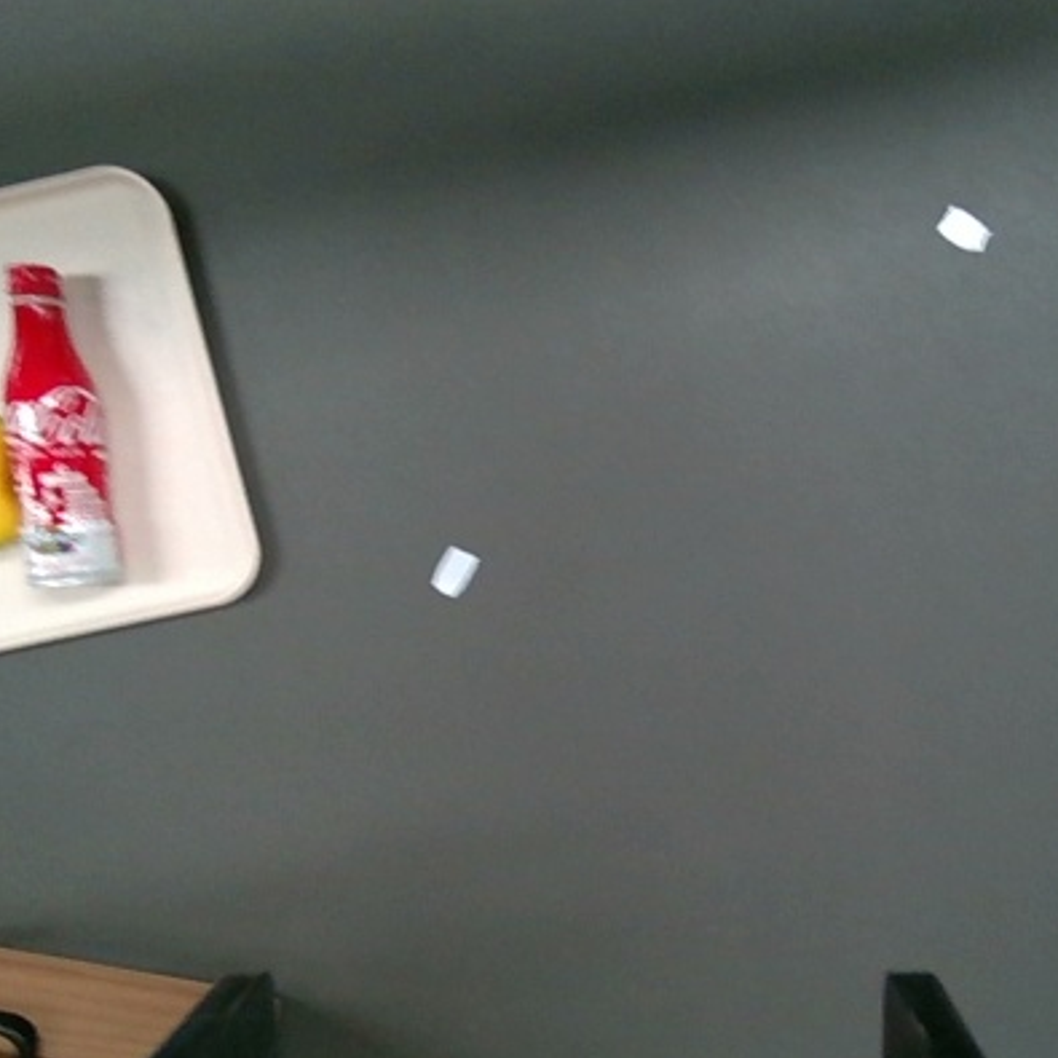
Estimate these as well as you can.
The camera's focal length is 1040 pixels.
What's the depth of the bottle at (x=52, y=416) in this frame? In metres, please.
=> It's about 0.583 m away.
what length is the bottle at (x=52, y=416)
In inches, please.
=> That's around 7.3 in.
